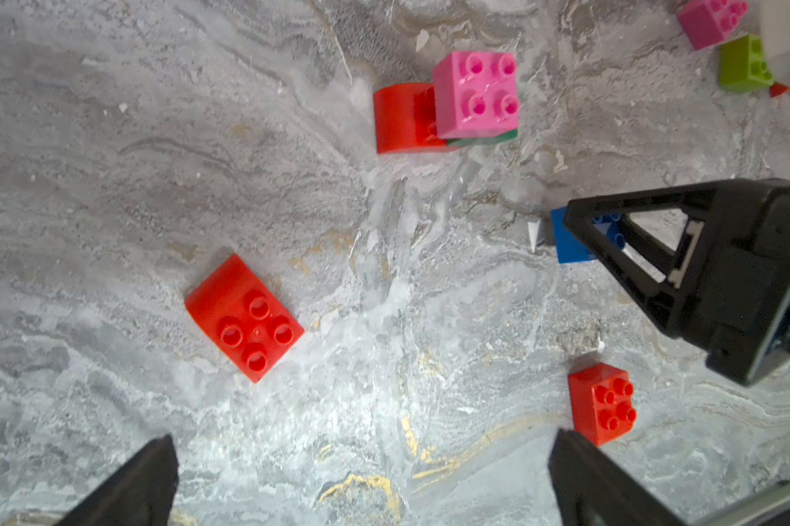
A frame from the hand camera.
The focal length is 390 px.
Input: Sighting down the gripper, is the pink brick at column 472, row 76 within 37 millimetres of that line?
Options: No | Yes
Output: No
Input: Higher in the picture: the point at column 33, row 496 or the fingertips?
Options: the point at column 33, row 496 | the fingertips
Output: the fingertips
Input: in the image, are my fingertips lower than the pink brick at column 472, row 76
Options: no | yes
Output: yes
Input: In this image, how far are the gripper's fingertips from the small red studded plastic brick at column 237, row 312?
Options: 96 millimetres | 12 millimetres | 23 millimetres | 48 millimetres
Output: 96 millimetres
